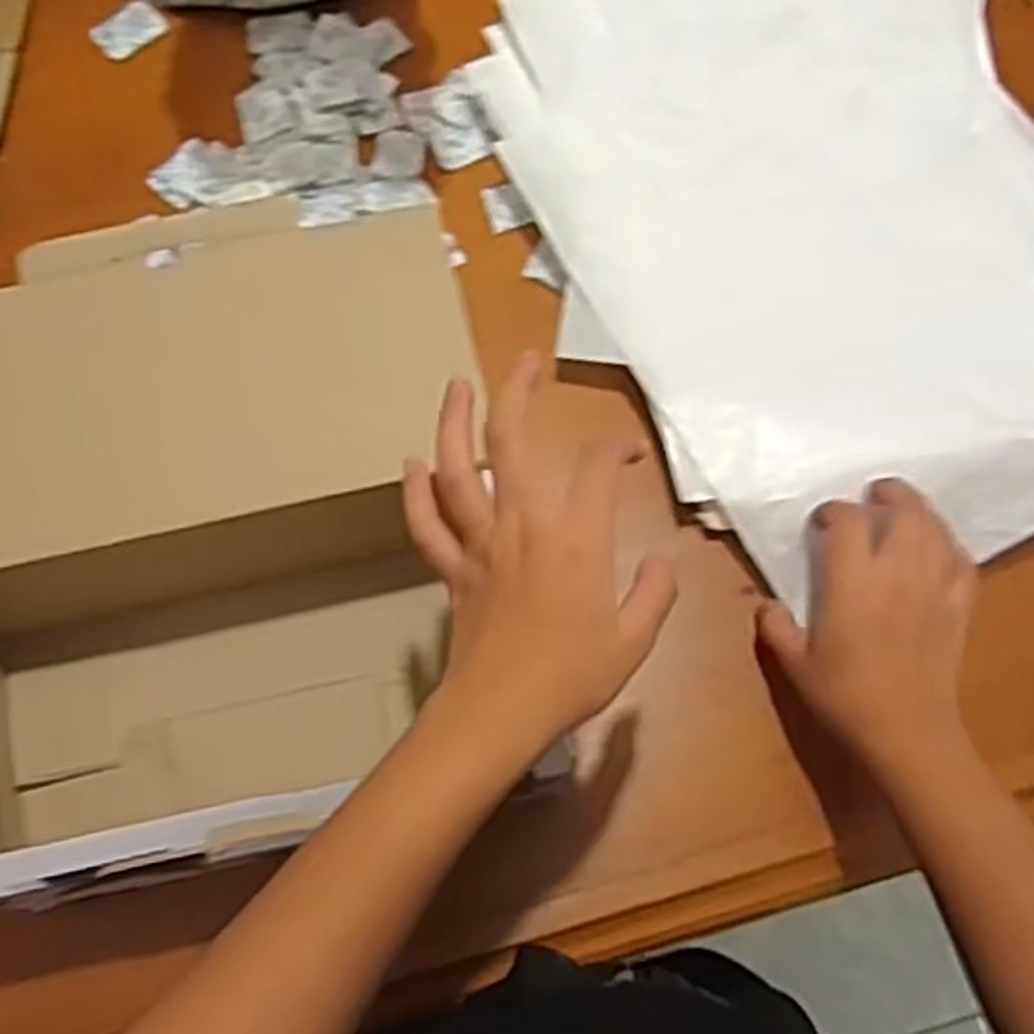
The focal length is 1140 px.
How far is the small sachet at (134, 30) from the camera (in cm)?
72.2
